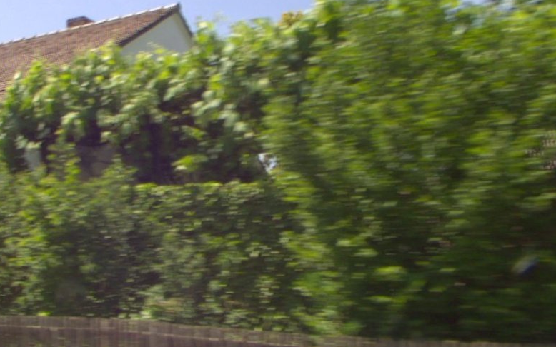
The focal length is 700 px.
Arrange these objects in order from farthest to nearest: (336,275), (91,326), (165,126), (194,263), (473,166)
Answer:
(165,126) > (194,263) > (91,326) > (336,275) > (473,166)

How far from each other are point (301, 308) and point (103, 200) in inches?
95.4

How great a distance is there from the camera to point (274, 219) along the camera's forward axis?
26.0ft

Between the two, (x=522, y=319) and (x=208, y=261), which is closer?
(x=522, y=319)

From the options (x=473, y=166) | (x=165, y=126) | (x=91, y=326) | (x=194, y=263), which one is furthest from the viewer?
(x=165, y=126)

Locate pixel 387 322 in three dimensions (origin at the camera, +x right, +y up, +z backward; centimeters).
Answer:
(87, -116, -587)

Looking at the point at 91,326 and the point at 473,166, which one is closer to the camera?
the point at 473,166

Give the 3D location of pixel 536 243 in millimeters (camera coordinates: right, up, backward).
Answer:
(2158, -599, -6525)

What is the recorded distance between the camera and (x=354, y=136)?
616cm

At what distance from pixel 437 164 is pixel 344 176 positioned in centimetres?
73

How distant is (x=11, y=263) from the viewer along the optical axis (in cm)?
739

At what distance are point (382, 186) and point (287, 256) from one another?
207cm

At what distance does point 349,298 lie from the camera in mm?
6174

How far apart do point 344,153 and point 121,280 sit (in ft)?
9.73

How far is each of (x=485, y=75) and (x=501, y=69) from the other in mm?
207

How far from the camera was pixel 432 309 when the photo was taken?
6.00m

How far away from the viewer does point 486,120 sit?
21.1ft

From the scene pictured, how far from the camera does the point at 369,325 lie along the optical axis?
6047mm

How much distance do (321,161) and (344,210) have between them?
0.46m

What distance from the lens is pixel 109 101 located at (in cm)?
932

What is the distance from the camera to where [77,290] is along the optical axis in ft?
24.1

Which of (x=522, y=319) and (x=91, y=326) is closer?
(x=522, y=319)

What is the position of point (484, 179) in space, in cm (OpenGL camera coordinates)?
(151, -7, -573)
